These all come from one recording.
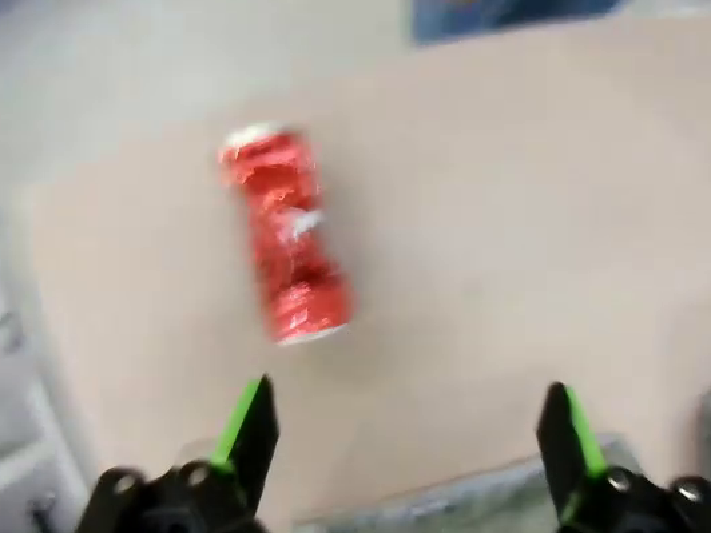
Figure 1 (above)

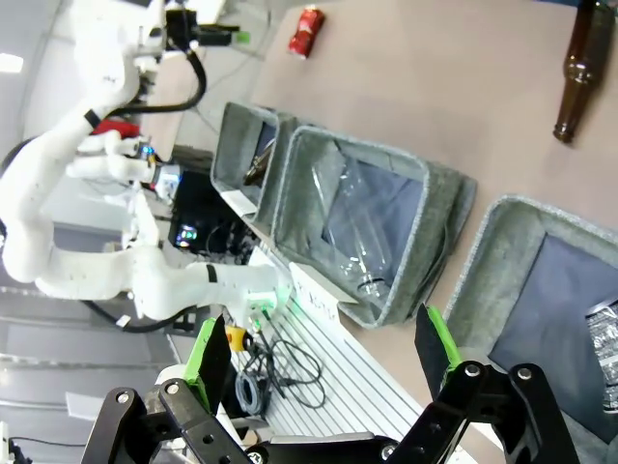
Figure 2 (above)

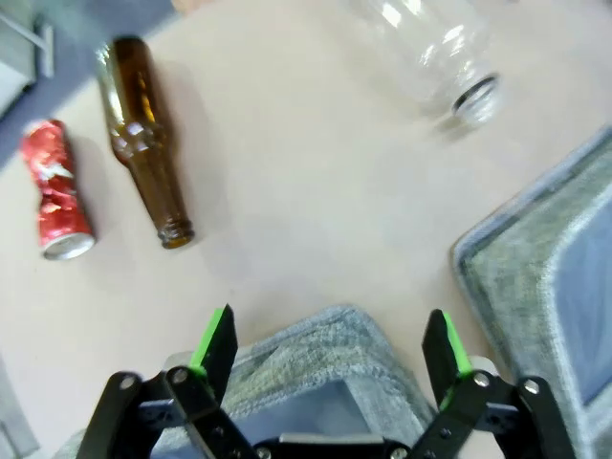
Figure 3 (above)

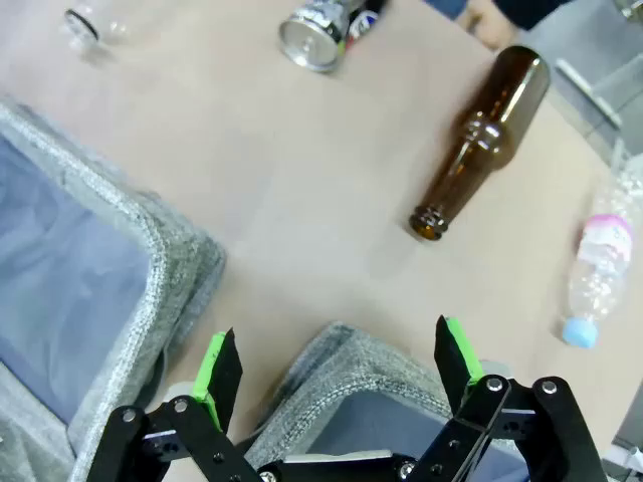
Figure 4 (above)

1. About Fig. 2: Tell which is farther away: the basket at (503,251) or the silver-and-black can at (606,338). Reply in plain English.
I'd go with the basket.
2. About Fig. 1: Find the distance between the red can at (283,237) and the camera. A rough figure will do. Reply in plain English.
Depth: 0.28 m.
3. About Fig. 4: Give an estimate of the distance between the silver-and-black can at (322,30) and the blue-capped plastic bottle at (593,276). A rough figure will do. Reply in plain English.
It's about 0.29 m.
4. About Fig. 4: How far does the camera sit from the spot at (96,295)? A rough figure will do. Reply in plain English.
0.23 m or so.
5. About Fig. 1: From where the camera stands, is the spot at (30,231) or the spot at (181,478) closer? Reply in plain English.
The spot at (181,478) is nearer.
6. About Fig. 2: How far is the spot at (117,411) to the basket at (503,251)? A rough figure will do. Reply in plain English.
My estimate is 0.38 m.
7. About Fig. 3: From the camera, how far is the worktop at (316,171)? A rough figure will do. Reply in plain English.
Its depth is about 0.25 m.
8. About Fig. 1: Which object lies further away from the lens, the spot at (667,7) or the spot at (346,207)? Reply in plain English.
The spot at (667,7), it's more distant.
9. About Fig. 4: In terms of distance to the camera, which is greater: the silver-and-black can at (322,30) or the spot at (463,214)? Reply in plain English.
The spot at (463,214).
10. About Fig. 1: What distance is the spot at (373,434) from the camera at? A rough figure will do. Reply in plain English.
I'd say 0.33 m.
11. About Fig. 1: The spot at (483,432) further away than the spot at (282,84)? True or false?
False
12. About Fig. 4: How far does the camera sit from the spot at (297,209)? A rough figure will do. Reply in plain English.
The depth is 0.26 m.
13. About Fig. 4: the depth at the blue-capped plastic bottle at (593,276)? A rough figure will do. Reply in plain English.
Approximately 0.25 m.
